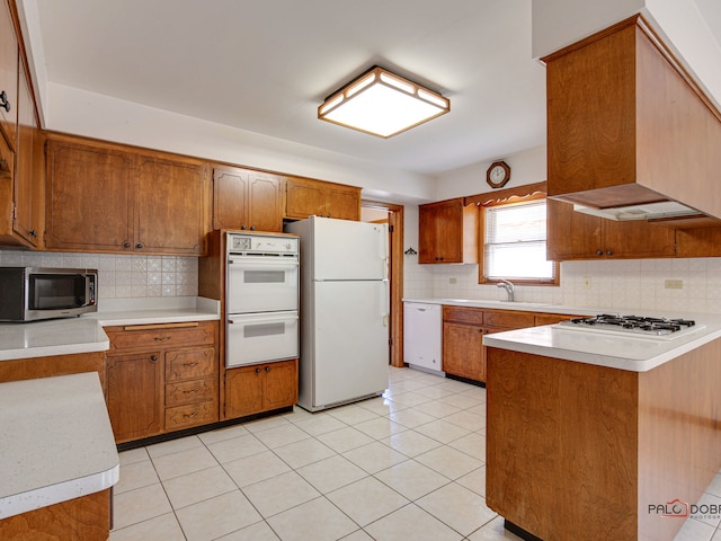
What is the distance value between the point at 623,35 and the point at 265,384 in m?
3.14

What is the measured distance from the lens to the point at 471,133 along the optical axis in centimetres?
355

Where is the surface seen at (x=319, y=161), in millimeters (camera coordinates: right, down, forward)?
(-419, -1108, 3967)

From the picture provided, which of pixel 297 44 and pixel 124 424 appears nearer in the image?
pixel 297 44

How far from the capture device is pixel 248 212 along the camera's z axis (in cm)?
348

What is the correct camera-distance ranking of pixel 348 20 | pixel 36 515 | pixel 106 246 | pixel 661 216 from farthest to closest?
pixel 106 246
pixel 661 216
pixel 348 20
pixel 36 515

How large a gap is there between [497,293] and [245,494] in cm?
346

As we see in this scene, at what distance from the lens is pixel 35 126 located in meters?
2.33

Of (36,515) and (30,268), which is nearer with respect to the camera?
(36,515)

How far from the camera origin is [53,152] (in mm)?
2688

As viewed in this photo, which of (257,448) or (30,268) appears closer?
(30,268)

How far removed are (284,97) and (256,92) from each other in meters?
0.20

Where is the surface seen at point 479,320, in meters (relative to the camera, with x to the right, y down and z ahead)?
(1.26, 0.53, 4.12)

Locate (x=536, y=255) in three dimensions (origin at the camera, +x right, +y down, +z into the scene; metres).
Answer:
(1.93, -0.17, 4.27)

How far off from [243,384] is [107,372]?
0.96 metres

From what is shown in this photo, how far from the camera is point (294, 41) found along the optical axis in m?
2.20

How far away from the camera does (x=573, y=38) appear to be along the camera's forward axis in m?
1.61

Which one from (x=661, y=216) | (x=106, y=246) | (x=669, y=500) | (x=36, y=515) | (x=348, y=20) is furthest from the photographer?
(x=106, y=246)

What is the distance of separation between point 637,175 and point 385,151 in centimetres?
284

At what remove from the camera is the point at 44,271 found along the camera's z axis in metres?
2.31

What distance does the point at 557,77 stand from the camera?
1.72m

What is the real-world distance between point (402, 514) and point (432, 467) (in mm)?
535

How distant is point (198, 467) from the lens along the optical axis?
8.09ft
